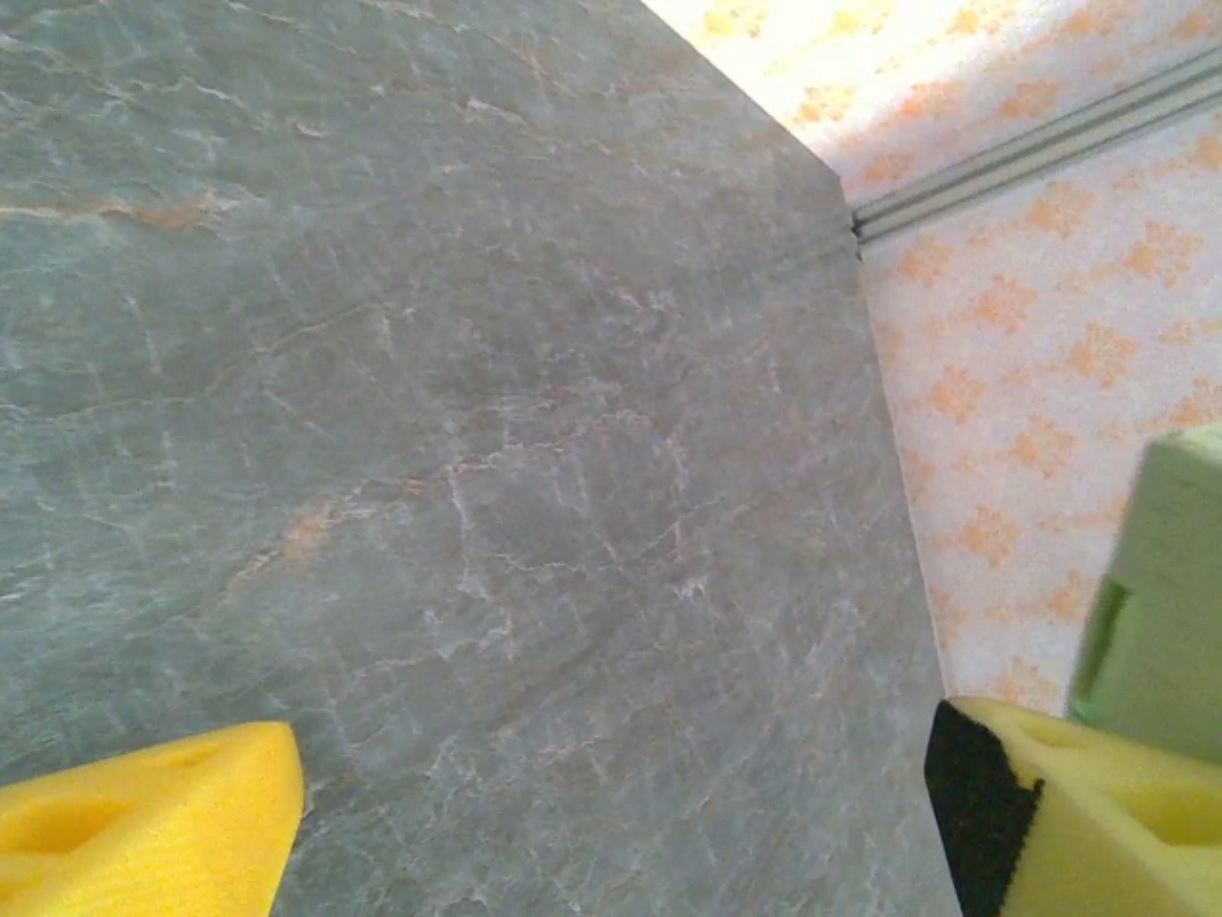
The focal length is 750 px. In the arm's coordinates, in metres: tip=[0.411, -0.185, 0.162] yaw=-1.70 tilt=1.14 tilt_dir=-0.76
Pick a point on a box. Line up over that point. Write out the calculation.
Box: pixel (1163, 575)
Where the gripper would land: (140, 750)
Error right in the image: about 0.020 m
Error up in the image: about 0.015 m
Image right, in the arm's axes = (cos(yaw), sin(yaw)) = (cos(-1.70), sin(-1.70)) = (-0.129, -0.992)
Image up, in the arm's axes = (-sin(yaw), cos(yaw)) = (0.992, -0.129)
Move = error right * image right + error up * image up = 0.020 * (-0.129, -0.992) + 0.015 * (0.992, -0.129) = (0.012, -0.022) m
New position = tip + move = (0.411, -0.185) + (0.012, -0.022) = (0.423, -0.207) m
Distance to move = sqrt(0.012^2 + (-0.022)^2) = 0.025 m
Already lined up (within 0.02 m)? 0.025 >= 0.02, so no
